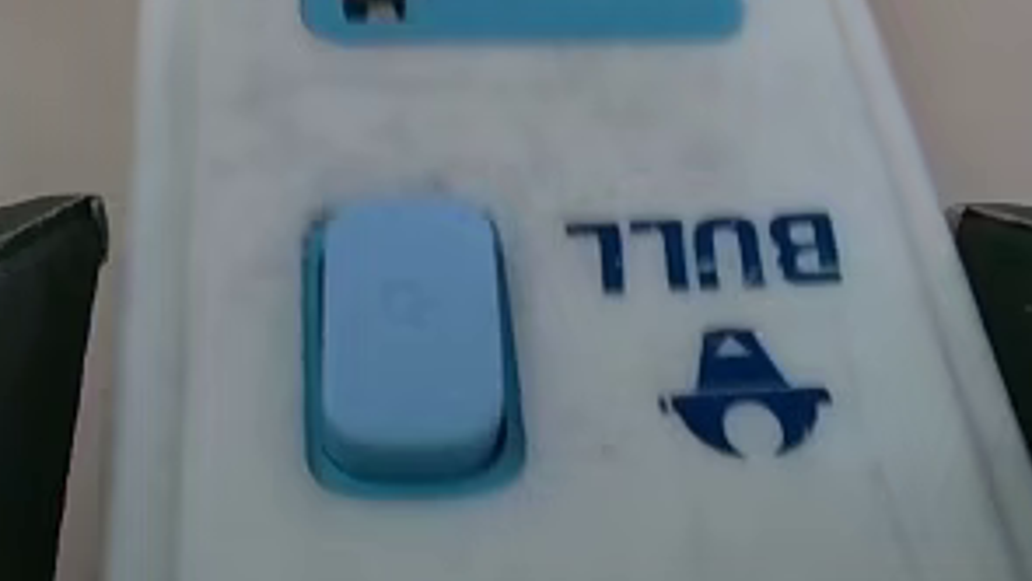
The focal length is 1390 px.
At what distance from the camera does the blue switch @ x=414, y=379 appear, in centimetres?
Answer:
Approximately 8.0 cm.
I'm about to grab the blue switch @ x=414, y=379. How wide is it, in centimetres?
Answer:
Approximately 1.2 cm.
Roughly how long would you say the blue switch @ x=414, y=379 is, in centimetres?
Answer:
Approximately 1.8 cm.
